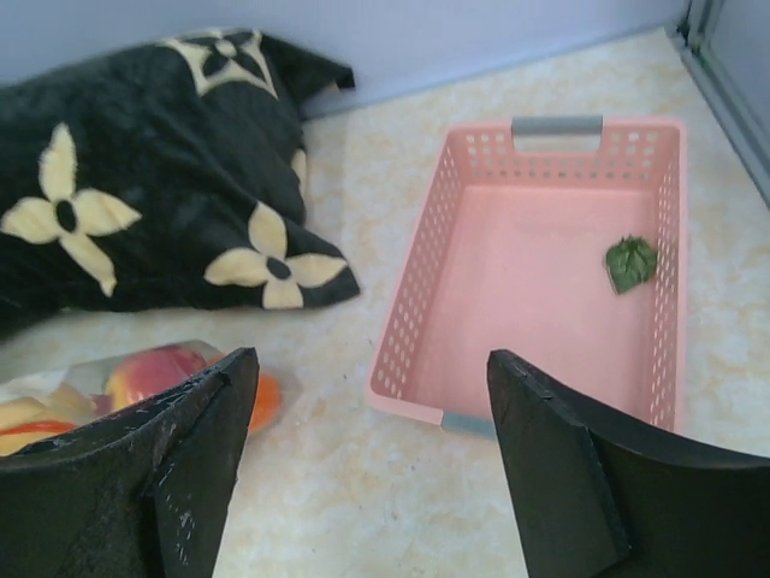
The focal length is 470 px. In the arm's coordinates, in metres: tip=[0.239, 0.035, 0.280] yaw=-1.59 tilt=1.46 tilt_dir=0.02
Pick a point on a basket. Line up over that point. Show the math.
Basket: pixel (415, 301)
Spot straight below the gripper: (479, 503)
Offset right in the picture ≈ -0.034 m
Offset up in the picture ≈ 0.163 m
Picture right, in the arm's axes = (cos(yaw), sin(yaw)) = (cos(-1.59), sin(-1.59)) = (-0.019, -1.000)
Picture up, in the arm's axes = (-sin(yaw), cos(yaw)) = (1.000, -0.019)
Move = offset right * picture right + offset up * picture up = -0.034 * (-0.019, -1.000) + 0.163 * (1.000, -0.019) = (0.164, 0.031) m
New position = tip + move = (0.239, 0.035) + (0.164, 0.031) = (0.403, 0.066) m
Length of the move = sqrt(0.164^2 + 0.031^2) = 0.167 m
Lined up to begin with (within 0.02 m)? 0.167 >= 0.02, so no
